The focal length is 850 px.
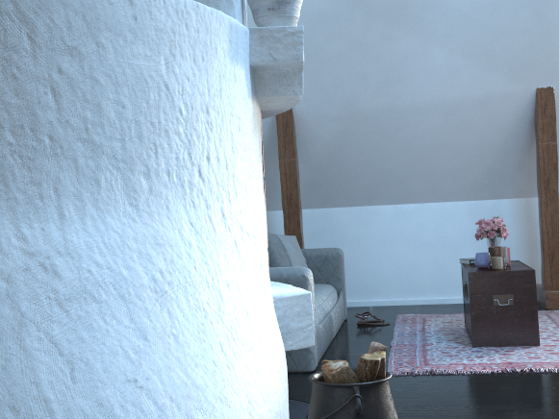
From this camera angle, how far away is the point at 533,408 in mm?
3939

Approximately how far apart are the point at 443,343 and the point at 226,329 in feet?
12.3

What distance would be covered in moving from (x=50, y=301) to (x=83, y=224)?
0.24 metres

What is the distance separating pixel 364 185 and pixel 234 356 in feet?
19.2

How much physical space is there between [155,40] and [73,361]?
92 cm

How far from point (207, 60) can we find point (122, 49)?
14.3 inches

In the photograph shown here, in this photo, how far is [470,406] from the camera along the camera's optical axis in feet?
13.3

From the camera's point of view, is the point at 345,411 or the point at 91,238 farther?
the point at 345,411

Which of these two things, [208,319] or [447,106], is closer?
[208,319]

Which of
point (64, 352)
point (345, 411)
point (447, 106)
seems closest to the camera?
point (64, 352)

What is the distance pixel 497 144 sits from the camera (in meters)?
7.55

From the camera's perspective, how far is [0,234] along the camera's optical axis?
1926 mm

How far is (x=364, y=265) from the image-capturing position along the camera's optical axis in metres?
8.16

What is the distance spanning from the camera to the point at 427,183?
7.90 m

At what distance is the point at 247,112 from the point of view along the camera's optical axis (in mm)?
2835

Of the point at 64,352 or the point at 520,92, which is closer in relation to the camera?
the point at 64,352

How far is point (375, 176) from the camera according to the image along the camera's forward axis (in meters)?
7.91

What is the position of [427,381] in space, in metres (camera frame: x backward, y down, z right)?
(-4.65, 0.92, 0.80)

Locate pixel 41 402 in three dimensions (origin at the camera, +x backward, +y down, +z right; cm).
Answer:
(-174, 39, -48)

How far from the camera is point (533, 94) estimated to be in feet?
23.5

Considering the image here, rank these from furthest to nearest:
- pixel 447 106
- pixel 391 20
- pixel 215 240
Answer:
pixel 447 106
pixel 391 20
pixel 215 240

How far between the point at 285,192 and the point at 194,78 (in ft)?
16.9

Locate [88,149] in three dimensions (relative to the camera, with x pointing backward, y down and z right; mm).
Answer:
(-2128, -151, -477)
